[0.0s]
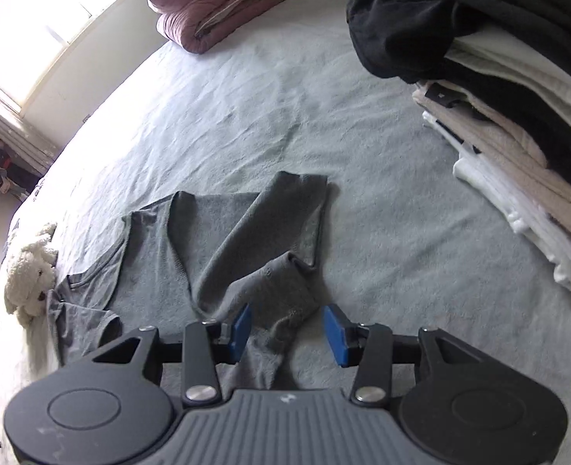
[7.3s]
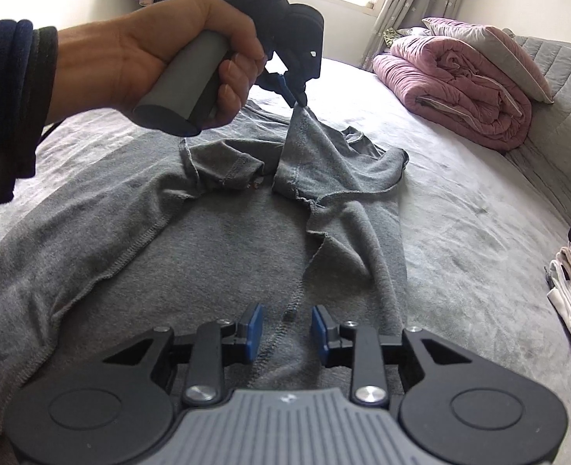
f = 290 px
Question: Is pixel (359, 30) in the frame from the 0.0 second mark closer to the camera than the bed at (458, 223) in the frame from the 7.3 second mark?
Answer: Yes.

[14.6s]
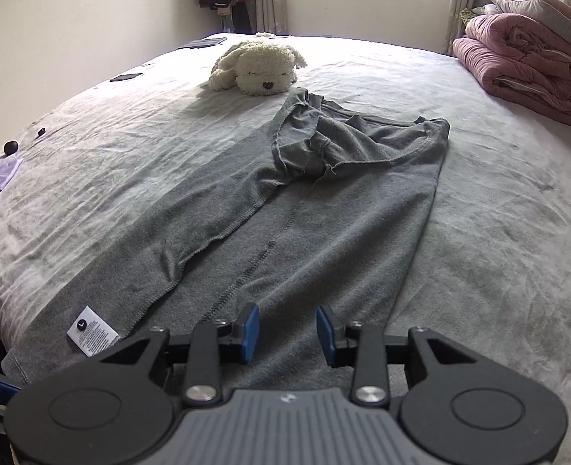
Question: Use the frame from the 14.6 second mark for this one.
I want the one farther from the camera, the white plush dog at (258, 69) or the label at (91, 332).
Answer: The white plush dog.

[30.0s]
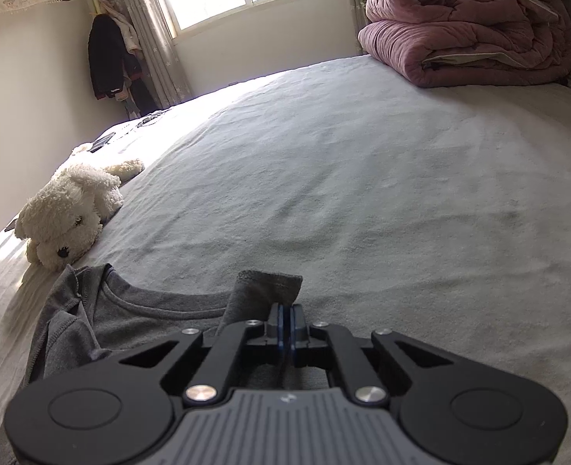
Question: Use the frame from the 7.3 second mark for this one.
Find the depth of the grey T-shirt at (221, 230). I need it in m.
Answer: 0.210 meters.

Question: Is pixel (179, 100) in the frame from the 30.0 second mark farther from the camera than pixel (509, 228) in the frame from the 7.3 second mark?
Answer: Yes.

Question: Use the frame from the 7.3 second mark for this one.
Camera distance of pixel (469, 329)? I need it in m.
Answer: 0.195 meters.

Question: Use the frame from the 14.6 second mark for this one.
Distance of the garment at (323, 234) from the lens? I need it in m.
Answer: 0.261 meters.

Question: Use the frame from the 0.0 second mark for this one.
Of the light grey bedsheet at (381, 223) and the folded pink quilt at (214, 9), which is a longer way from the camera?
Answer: The folded pink quilt.

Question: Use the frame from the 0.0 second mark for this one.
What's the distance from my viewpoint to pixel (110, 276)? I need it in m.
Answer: 0.339 meters.

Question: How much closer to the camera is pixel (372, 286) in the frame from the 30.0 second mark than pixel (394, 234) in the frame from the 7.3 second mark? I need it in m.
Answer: 0.075 meters.

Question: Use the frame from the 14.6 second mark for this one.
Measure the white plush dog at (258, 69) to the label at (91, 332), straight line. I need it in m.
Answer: 0.548 meters.

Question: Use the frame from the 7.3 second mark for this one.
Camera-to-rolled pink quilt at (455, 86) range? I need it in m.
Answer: 0.744 meters.

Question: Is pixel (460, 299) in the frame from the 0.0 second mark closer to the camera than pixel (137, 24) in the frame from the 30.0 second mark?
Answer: Yes.

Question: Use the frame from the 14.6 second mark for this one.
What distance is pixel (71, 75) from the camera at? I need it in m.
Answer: 1.263 meters.

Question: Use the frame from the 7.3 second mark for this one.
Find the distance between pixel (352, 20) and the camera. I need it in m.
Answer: 1.878 meters.

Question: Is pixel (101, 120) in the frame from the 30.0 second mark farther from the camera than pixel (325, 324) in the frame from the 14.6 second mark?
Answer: Yes.

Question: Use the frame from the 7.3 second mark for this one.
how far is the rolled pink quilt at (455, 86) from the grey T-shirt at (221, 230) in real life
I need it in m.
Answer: 0.939 meters.

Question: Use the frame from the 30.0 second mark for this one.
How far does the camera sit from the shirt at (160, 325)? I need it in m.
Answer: 0.198 meters.

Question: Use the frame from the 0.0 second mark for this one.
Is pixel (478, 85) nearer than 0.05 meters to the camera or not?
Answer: No.

